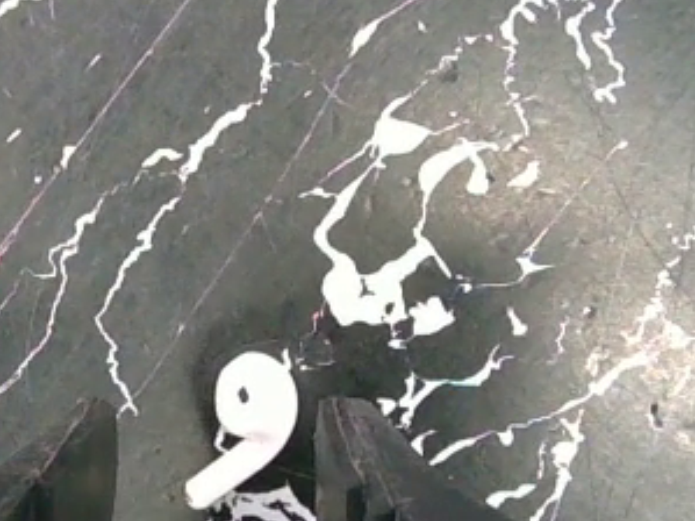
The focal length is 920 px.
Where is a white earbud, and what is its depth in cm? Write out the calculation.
Location: (254, 384)
Edges: (230, 492), (270, 356)
Size in the image = sqrt((270 - 230)^2 + (492 - 356)^2) = 142 px
True size: about 2.7 cm
Distance = focal length * true size / size in the image = 920 * 2.7 / 142 = 17.5 cm
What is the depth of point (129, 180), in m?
0.182
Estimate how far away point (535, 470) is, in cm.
16.6
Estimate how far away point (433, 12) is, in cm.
16.7
